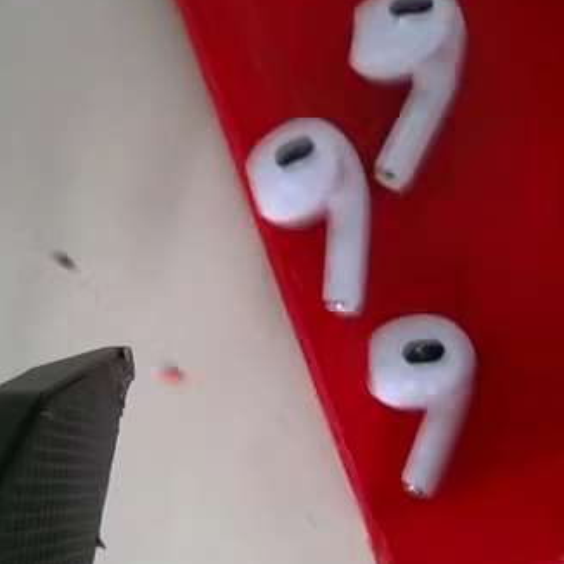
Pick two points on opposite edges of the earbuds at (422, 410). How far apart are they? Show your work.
True span: about 3.4 cm
Edges: (422, 315), (422, 497)
Span in the image = 497 - 315 = 182 px
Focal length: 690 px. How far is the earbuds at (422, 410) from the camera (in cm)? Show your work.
Depth = focal length * true span / span in the image = 690 * 3.4 / 182 = 12.9 cm
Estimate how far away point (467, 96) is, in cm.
13.9
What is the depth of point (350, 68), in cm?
13.9
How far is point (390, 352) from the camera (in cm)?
12.5
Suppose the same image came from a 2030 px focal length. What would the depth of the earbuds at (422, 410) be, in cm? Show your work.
Depth = focal length * true span / span in the image = 2030 * 3.4 / 182 = 37.9 cm
